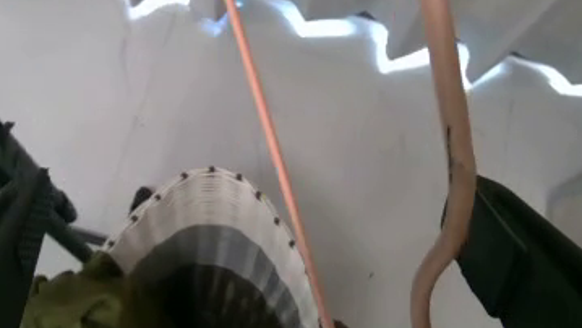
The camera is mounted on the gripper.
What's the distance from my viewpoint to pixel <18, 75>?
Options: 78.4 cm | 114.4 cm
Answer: 114.4 cm
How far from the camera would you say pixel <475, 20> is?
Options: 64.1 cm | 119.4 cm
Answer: 119.4 cm
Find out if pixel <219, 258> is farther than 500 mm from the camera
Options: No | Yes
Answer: Yes
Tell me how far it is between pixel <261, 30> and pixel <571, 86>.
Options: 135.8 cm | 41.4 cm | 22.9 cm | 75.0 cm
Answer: 75.0 cm
